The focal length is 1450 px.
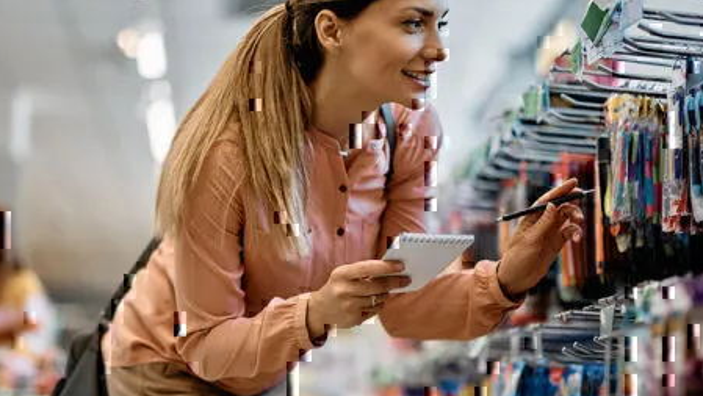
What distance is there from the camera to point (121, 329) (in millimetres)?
2939

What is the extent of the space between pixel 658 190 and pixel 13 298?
3955 mm

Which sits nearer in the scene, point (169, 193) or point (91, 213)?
point (169, 193)

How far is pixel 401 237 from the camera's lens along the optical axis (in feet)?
7.68

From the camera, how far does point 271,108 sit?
270cm

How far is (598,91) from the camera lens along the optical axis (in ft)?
10.6

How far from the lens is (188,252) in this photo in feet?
8.75

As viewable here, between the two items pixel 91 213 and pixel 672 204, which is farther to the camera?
pixel 91 213

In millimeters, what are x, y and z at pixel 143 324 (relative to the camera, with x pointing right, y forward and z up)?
(-415, 2888, -252)

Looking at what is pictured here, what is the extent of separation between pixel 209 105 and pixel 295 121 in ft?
0.55

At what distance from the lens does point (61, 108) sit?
13.0 m

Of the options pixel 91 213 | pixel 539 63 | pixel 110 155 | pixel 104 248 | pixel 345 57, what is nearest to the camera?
pixel 345 57

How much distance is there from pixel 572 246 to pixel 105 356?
1.23m

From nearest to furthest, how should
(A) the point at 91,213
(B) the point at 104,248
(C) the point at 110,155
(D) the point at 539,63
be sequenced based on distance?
1. (D) the point at 539,63
2. (C) the point at 110,155
3. (A) the point at 91,213
4. (B) the point at 104,248

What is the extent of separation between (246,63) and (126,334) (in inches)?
24.0

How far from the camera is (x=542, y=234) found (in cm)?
272

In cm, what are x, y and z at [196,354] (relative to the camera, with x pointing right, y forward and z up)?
(-29, 267, -29)

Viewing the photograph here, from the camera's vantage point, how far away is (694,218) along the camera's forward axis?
268 cm

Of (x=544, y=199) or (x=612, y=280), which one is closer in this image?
(x=544, y=199)

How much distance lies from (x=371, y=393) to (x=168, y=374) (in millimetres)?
5016

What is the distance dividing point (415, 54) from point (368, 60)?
0.28 ft

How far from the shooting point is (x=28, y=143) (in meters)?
14.1

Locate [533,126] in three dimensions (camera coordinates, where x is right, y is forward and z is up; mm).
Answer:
(459, 3685, 182)
